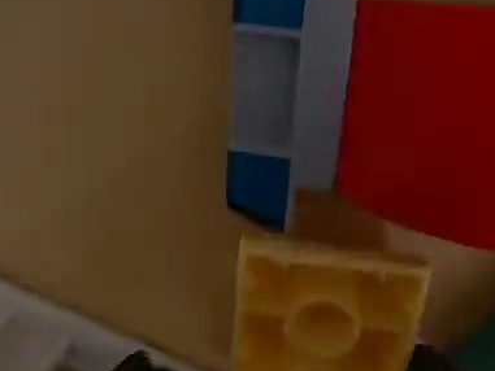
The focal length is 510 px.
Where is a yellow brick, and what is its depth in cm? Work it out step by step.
Pixel: (328, 363)
Edges: (233, 340), (405, 370)
Span in pixels = √((405 − 233)² + (370 − 340)²) = 175 px
Real span ≈ 3.2 cm
Depth = focal length × real span ÷ span in pixels = 510 × 3.2 ÷ 175 = 9.3 cm
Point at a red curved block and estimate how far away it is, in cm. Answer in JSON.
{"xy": [464, 116], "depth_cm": 7.3}
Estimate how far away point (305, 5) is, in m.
0.078
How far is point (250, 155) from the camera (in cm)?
9.0
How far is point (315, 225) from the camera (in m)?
0.105
